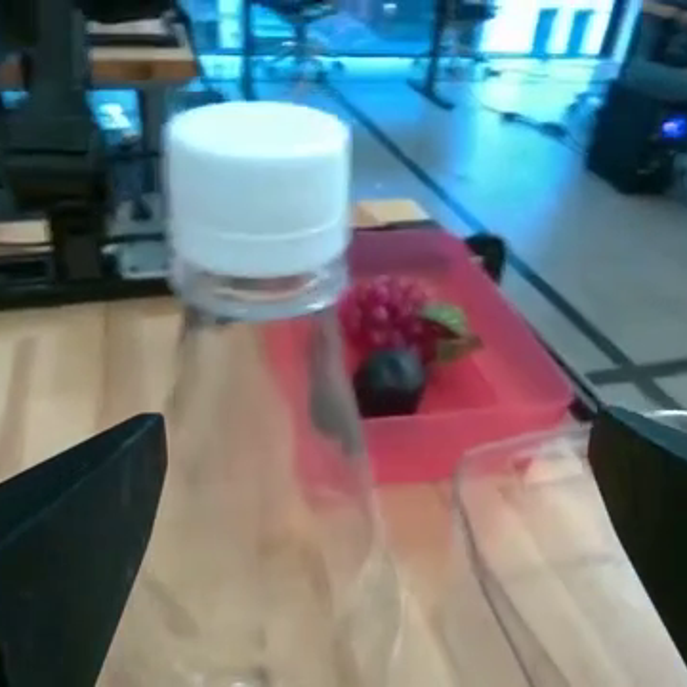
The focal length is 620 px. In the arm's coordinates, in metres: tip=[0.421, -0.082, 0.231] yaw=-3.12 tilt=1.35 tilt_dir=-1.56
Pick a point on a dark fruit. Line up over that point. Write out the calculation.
Dark fruit: pixel (392, 374)
Where the gripper would land: below the image
Error right in the image ≈ 0.036 m
Error up in the image ≈ 0.273 m
Image right, in the arm's axes = (cos(yaw), sin(yaw)) = (cos(-3.12), sin(-3.12)) = (-1.000, -0.022)
Image up, in the arm's axes = (-sin(yaw), cos(yaw)) = (0.022, -1.000)
Move = error right × image right + error up × image up = 0.036 × (-1.000, -0.022) + 0.273 × (0.022, -1.000) = (-0.030, -0.274) m
Goal = tip + move = (0.421, -0.082) + (-0.030, -0.274) = (0.391, -0.356) m
Length of the move = √((-0.030)² + (-0.274)²) = 0.276 m
Lined up before moving (within 0.02 m)? 0.276 ≥ 0.02, so no
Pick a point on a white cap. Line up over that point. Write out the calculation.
White cap: pixel (260, 191)
Where the gripper would land: below the image
Error right in the image ≈ -0.022 m
Error up in the image ≈ 0.006 m
Image right, in the arm's axes = (cos(yaw), sin(yaw)) = (cos(-3.12), sin(-3.12)) = (-1.000, -0.022)
Image up, in the arm's axes = (-sin(yaw), cos(yaw)) = (0.022, -1.000)
Move = error right × image right + error up × image up = -0.022 × (-1.000, -0.022) + 0.006 × (0.022, -1.000) = (0.022, -0.006) m
Goal = tip + move = (0.421, -0.082) + (0.022, -0.006) = (0.443, -0.088) m
Length of the move = √(0.022² + (-0.006)²) = 0.023 m
Lined up before moving (within 0.02 m)? 0.023 ≥ 0.02, so no
